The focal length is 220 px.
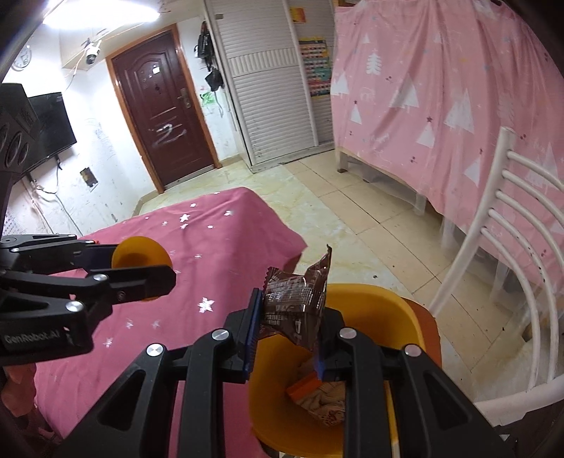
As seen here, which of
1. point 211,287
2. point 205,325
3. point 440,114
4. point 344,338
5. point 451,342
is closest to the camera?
point 344,338

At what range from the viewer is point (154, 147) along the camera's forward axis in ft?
7.027

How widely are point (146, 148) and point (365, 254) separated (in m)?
2.635

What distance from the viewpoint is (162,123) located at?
201.2cm

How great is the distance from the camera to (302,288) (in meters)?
0.097

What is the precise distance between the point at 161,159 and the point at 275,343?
8.967ft

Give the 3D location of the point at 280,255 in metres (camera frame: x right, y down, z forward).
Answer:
(-0.004, 0.026, 0.353)

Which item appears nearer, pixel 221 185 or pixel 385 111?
pixel 385 111

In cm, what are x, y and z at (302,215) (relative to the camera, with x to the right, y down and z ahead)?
(13.9, -17.2, 150.5)

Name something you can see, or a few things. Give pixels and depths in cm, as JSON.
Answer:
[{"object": "orange box", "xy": [301, 386], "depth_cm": 34.3}, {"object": "brown snack wrapper", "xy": [296, 303], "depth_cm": 9.3}, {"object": "crumpled wrapper", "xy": [324, 405], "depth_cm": 29.7}]

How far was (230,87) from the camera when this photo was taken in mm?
1565

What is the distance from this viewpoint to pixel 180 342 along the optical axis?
14.7cm

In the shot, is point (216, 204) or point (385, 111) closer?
point (216, 204)

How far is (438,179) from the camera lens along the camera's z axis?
35.07 inches

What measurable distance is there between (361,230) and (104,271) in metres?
1.335

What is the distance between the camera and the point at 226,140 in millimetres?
2428

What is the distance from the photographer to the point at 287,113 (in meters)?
1.917

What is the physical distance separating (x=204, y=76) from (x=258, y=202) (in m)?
2.503
